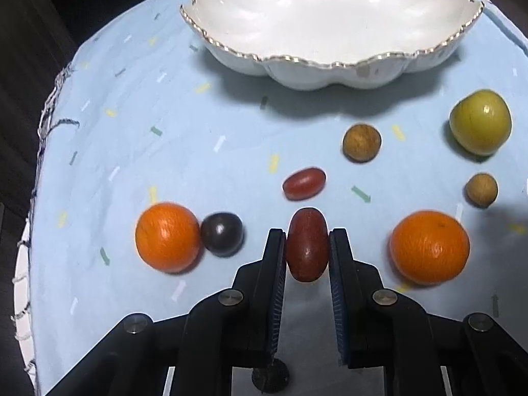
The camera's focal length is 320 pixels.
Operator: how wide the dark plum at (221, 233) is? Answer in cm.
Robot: 2.7 cm
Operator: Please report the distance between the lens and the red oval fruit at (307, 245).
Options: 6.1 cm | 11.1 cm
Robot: 11.1 cm
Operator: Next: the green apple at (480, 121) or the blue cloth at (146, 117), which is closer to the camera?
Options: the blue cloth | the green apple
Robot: the green apple
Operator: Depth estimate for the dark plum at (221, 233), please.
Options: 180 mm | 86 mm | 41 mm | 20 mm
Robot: 180 mm
